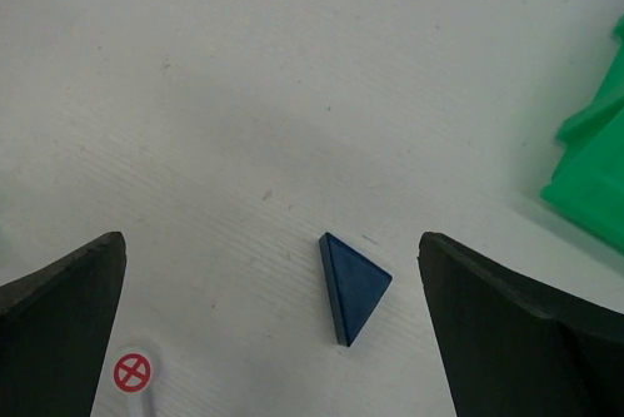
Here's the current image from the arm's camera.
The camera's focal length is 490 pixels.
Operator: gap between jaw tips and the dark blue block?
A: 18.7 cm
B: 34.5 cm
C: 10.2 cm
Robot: C
